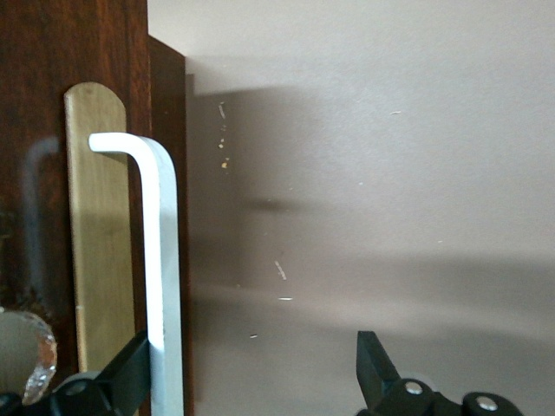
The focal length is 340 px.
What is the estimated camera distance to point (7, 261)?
12.6cm

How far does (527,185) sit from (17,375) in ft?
0.95

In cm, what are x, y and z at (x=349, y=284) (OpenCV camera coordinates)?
(5.3, 5.6, 25.9)

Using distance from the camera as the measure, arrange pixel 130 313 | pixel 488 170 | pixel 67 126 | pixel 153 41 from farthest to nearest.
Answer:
pixel 153 41
pixel 488 170
pixel 130 313
pixel 67 126

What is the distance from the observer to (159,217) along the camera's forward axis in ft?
0.43

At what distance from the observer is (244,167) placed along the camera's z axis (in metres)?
0.28

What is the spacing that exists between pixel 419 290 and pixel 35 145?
9.47 inches

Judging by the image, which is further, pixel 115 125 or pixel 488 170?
pixel 488 170

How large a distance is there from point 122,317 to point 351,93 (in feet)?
0.68

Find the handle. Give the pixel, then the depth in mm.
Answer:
[160,260], 132 mm

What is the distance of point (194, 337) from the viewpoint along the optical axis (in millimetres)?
310

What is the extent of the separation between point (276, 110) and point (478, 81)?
14.1cm

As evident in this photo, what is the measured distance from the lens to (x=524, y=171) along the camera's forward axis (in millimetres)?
213

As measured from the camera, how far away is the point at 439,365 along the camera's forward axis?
0.791 feet

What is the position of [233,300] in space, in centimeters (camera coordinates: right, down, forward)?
(-4.1, 7.7, 29.3)

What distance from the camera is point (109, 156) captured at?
15.5cm

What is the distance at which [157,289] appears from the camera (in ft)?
0.43
